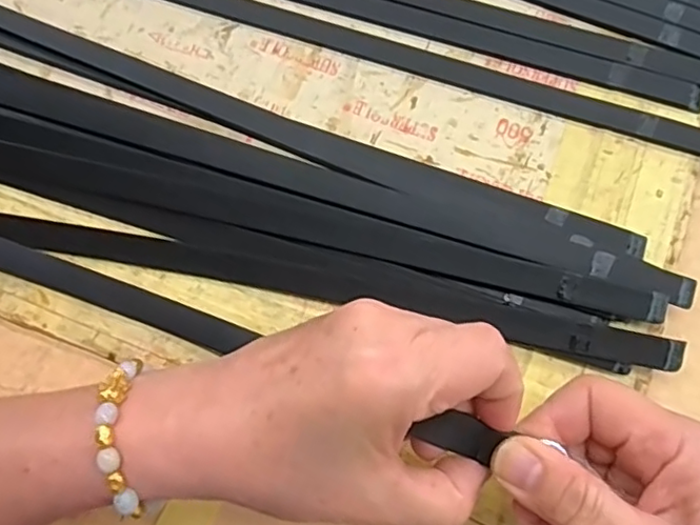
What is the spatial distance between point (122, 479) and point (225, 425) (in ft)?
0.14

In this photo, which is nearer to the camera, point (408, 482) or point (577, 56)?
point (408, 482)

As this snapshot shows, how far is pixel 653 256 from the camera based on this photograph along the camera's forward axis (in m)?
0.31

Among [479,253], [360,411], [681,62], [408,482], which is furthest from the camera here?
[681,62]

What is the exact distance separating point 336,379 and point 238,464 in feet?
0.15

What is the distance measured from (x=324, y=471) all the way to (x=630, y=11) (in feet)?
1.01

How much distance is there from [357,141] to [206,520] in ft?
0.67

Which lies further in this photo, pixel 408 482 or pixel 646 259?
pixel 646 259

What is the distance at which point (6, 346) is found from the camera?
1.045 feet

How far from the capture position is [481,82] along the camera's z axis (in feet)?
1.12

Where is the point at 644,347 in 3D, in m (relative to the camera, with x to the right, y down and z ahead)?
(0.140, 0.040, 0.289)

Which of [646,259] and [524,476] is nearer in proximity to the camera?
[524,476]

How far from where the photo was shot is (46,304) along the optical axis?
0.32m

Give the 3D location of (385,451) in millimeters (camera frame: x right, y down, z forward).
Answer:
(12, 63, 210)

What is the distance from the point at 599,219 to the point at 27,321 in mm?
297

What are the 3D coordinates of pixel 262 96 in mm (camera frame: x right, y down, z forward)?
(-49, -94, 344)

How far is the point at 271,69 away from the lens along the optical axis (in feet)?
1.14

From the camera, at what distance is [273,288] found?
317mm

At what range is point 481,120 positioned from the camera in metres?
0.33

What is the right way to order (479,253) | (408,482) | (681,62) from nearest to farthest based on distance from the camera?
(408,482) → (479,253) → (681,62)

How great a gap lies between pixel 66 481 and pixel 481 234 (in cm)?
20.7

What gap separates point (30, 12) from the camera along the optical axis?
36.6cm

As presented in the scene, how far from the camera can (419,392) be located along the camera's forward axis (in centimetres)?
19.9
